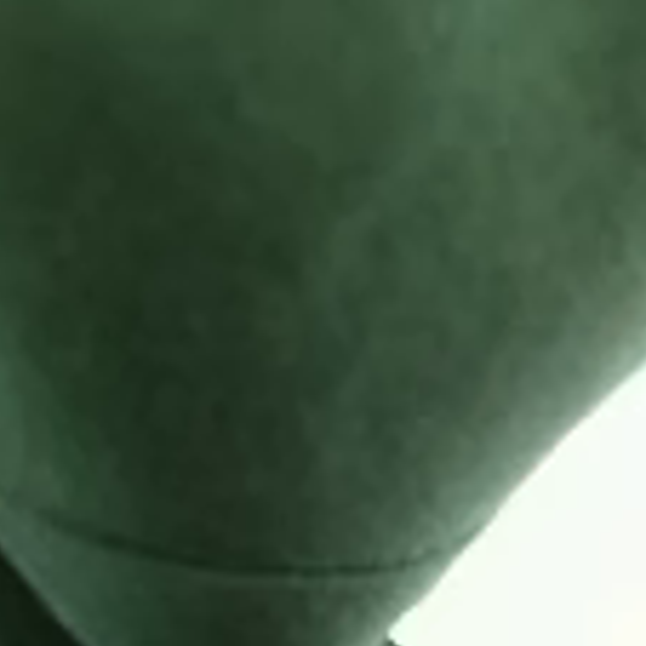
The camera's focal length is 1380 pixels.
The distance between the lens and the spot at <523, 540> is 352 mm.
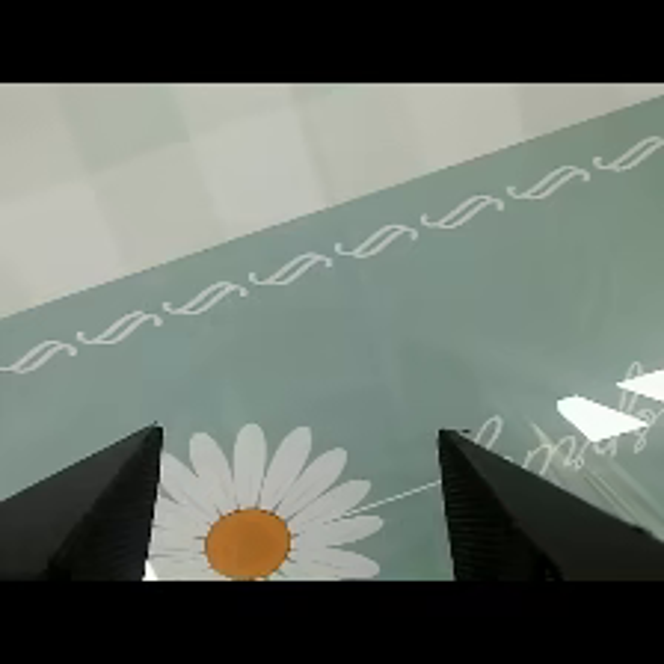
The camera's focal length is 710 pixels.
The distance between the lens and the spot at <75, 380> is 277 mm.
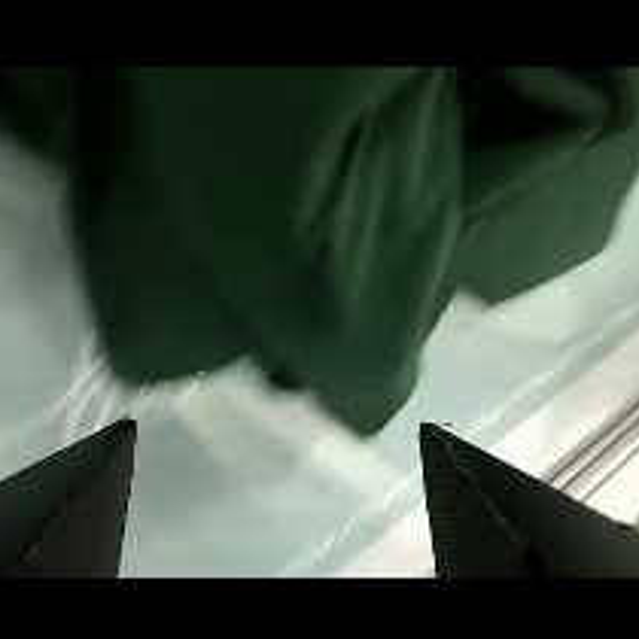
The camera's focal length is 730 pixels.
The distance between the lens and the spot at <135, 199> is 183 mm.
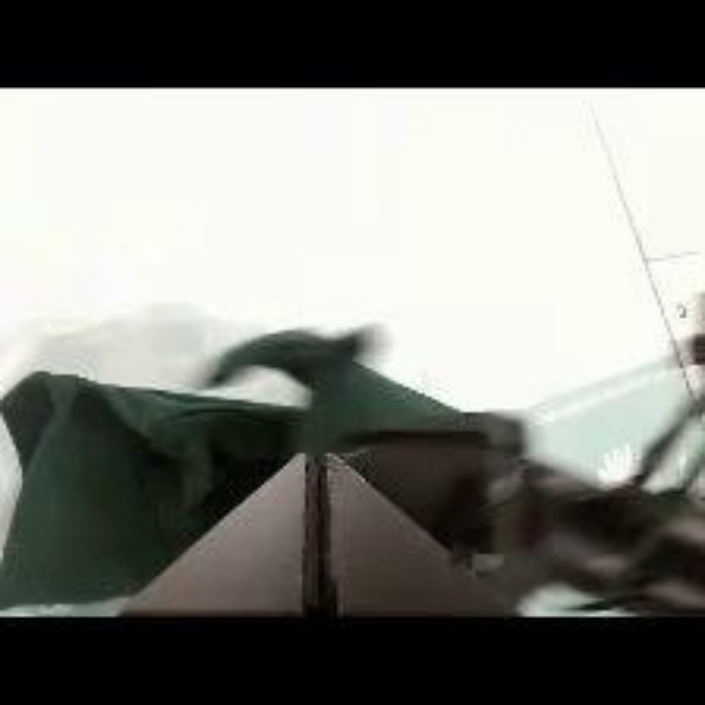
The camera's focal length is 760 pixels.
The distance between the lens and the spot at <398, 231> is 671 mm.
